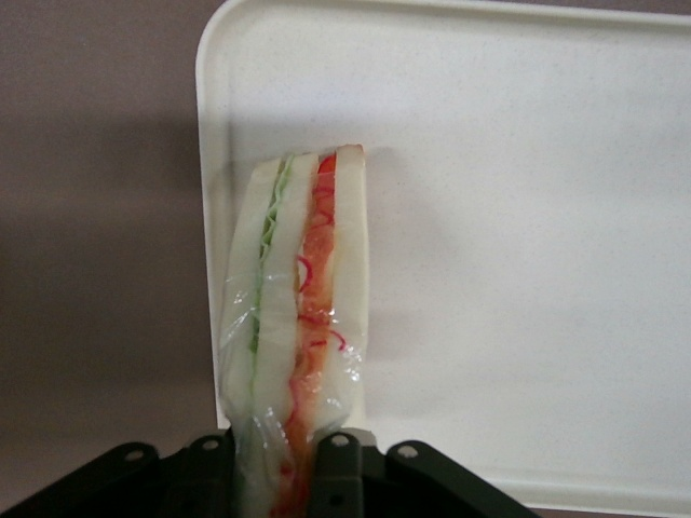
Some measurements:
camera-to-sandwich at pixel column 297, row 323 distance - 12.2 cm
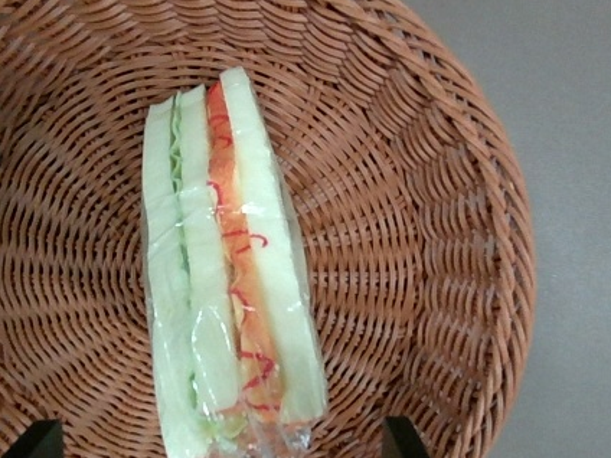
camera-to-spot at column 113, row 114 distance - 26.1 cm
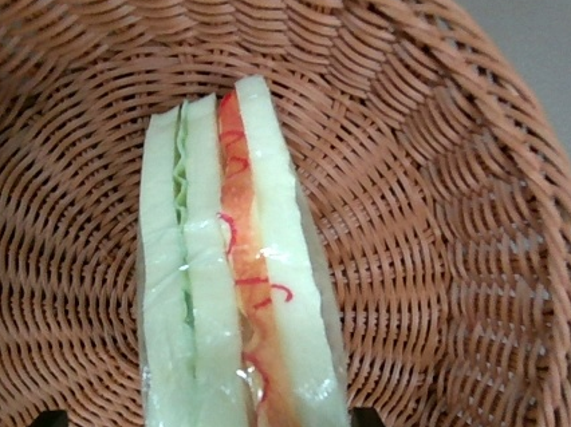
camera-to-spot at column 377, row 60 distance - 18.9 cm
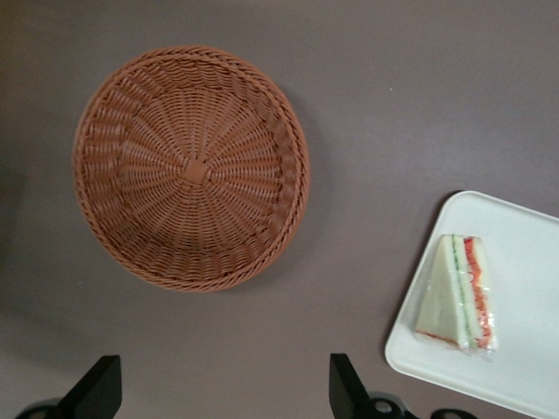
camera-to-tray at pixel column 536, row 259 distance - 47.3 cm
